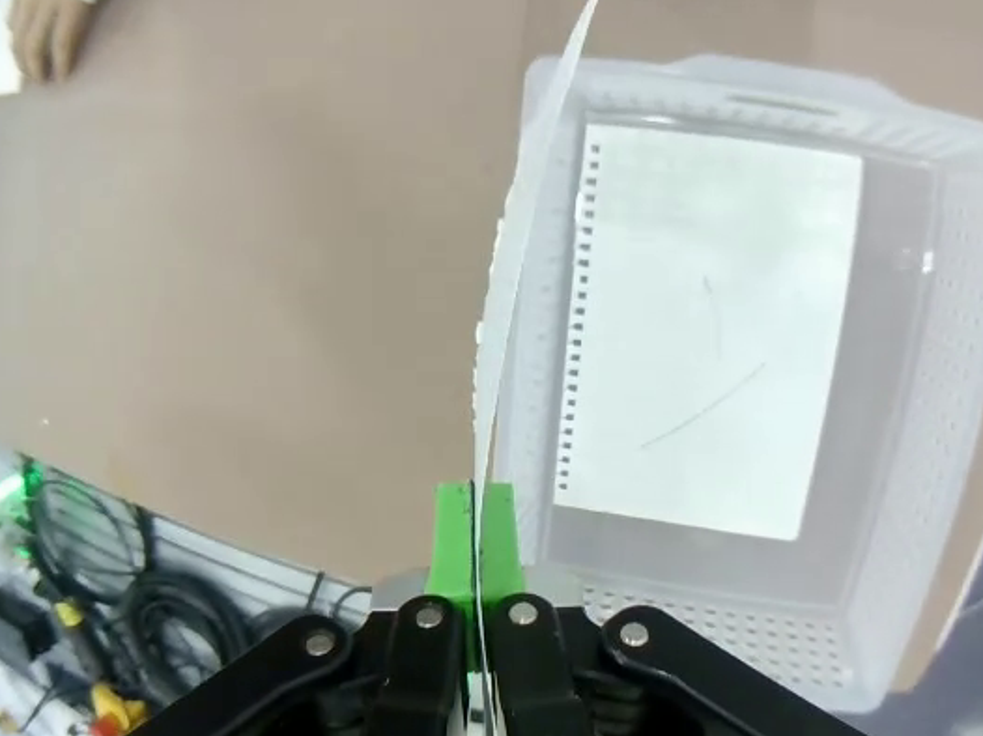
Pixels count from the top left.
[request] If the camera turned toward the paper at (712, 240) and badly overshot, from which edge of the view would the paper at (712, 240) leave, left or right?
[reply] left
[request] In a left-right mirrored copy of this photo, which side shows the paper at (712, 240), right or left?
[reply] left
